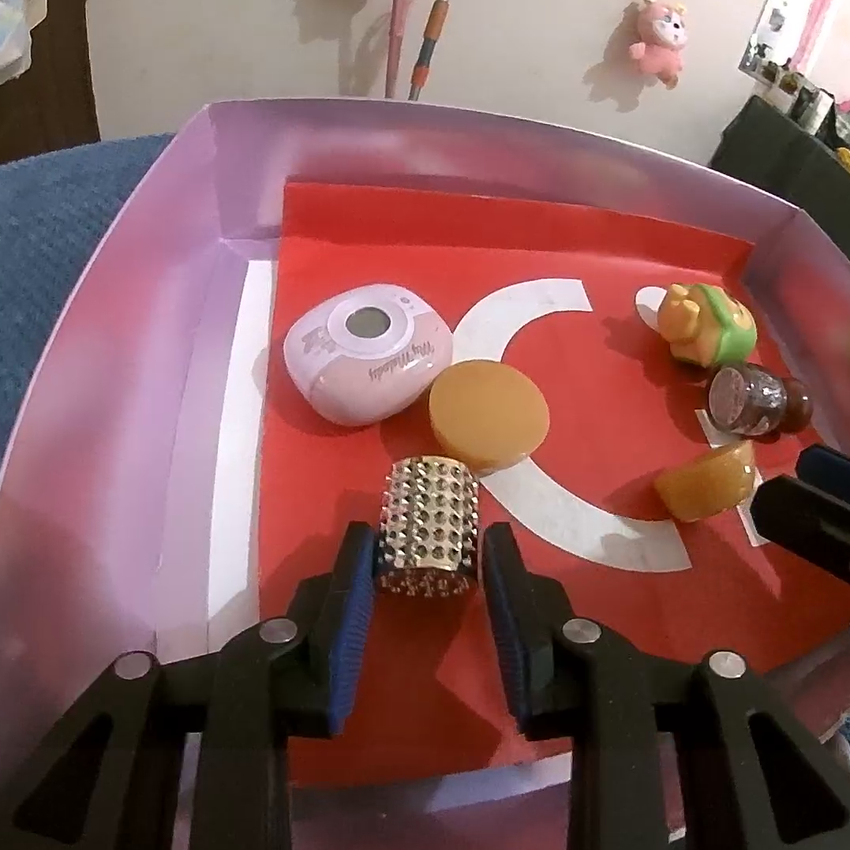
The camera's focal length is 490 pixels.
The pink round compact near (x=361, y=357) or the studded silver cylinder near (x=428, y=535): which is wider in real life? -> the pink round compact
In the image, going from the pink round compact near (x=361, y=357) to the studded silver cylinder near (x=428, y=535), is the direction up or down? -> down
